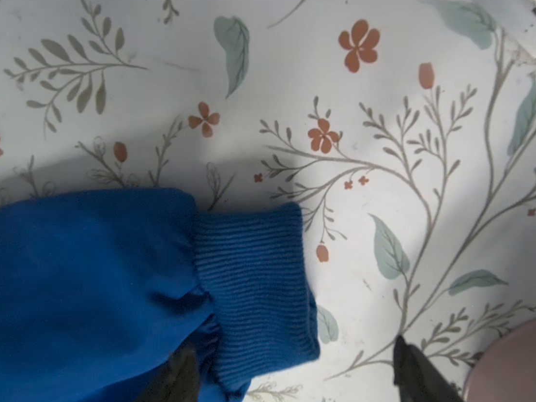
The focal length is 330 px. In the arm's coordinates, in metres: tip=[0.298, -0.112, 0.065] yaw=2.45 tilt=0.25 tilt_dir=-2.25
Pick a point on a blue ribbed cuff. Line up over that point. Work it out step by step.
Blue ribbed cuff: at (253, 286)
Going straight down, the gripper lands at: (306, 305)
Offset right in the picture ≈ -0.020 m
Offset up in the picture ≈ 0.007 m
Picture right, in the arm's axes = (cos(yaw), sin(yaw)) = (cos(2.45), sin(2.45)) = (-0.770, 0.638)
Picture up, in the arm's axes = (-sin(yaw), cos(yaw)) = (-0.638, -0.770)
Move = offset right * picture right + offset up * picture up = -0.020 * (-0.770, 0.638) + 0.007 * (-0.638, -0.770) = (0.011, -0.018) m
Goal = tip + move = (0.298, -0.112) + (0.011, -0.018) = (0.309, -0.130) m
Length of the move = sqrt(0.011^2 + (-0.018)^2) = 0.021 m
Lined up already (within 0.02 m)? 0.021 >= 0.02, so no
